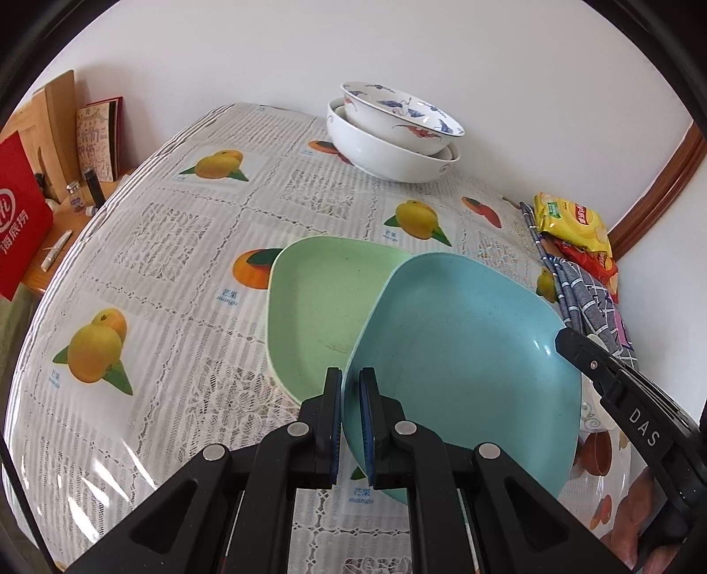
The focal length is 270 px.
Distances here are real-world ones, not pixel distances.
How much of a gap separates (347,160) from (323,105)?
15.8 cm

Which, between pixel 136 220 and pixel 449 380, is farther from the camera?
pixel 136 220

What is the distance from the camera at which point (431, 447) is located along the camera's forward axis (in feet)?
0.223

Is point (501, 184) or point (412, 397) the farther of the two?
point (501, 184)

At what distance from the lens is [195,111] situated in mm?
368

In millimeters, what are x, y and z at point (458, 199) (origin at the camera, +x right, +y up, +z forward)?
(168, 167, 371)

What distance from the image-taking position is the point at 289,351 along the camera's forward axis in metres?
0.164

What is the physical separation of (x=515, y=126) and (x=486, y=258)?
0.307m

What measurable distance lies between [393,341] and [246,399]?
101 mm

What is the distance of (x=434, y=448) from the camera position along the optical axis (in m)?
0.067

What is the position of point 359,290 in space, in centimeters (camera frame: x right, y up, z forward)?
(0.8, 1.3, 21.3)

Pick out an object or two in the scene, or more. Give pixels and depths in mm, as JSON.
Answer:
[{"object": "blue plate", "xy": [459, 361], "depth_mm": 157}, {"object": "green plate", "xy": [322, 304], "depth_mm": 198}]

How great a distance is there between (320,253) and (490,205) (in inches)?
14.32

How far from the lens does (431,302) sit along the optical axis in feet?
0.572

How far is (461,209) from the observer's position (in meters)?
0.355

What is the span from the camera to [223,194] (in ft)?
0.781

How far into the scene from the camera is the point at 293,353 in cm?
16.6

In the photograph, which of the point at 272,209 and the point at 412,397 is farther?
the point at 272,209
